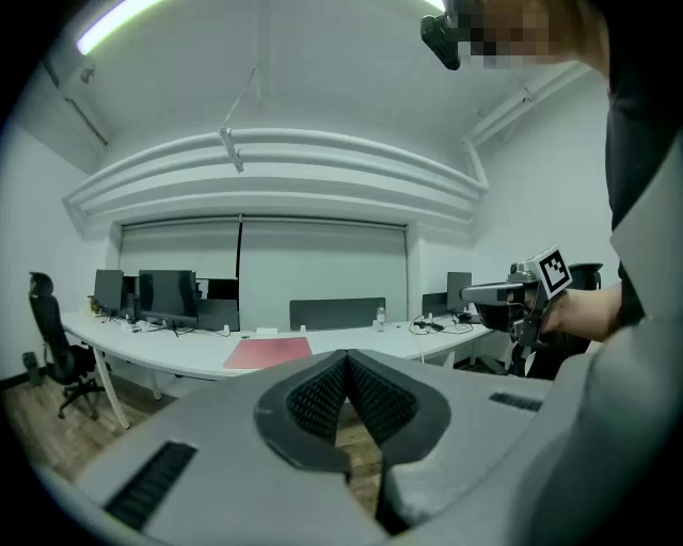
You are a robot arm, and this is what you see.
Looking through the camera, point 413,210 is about 5.3 feet away.
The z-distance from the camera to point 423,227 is 5.3 feet.
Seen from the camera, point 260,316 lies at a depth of 4.5 feet.
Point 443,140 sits 5.3 feet from the camera.
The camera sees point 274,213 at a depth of 4.7 feet.
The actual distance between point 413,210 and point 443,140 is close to 4.3 feet.
